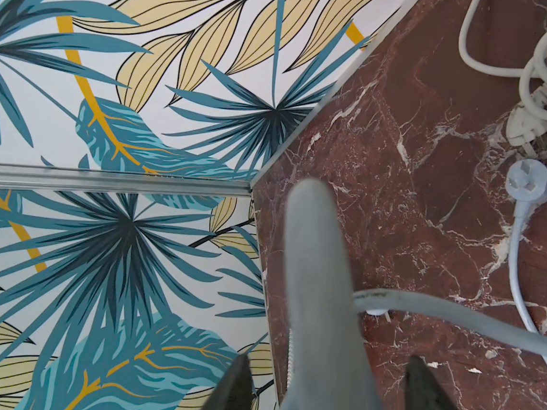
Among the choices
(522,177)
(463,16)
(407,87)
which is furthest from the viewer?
(407,87)

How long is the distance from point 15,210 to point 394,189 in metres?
0.705

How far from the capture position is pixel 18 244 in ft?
2.251

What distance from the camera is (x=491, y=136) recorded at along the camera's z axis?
0.298 metres

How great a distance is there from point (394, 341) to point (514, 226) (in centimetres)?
21.3

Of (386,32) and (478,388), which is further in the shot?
(386,32)

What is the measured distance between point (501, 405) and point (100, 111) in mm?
674

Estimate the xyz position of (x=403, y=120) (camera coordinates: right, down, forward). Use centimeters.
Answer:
(17.5, -10.6, 40.1)

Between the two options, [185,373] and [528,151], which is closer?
[528,151]

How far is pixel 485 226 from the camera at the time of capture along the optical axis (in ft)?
0.994

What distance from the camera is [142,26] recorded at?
0.448 metres

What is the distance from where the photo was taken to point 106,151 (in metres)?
0.700

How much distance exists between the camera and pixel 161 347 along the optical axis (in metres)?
0.721

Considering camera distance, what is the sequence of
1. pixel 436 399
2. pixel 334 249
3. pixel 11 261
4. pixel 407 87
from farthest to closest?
1. pixel 11 261
2. pixel 407 87
3. pixel 334 249
4. pixel 436 399

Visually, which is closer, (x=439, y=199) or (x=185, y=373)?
(x=439, y=199)

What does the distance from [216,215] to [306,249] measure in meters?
0.793

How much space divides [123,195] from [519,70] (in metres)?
0.777

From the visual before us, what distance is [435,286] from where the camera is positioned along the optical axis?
0.357 m

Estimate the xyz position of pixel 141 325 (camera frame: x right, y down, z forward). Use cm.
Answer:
(-25.9, 22.6, 72.0)

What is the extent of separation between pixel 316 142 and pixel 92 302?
20.51 inches

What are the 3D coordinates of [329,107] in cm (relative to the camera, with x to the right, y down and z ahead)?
(10.1, -16.1, 55.1)

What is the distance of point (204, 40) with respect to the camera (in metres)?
0.472

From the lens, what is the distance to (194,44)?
1.567 feet
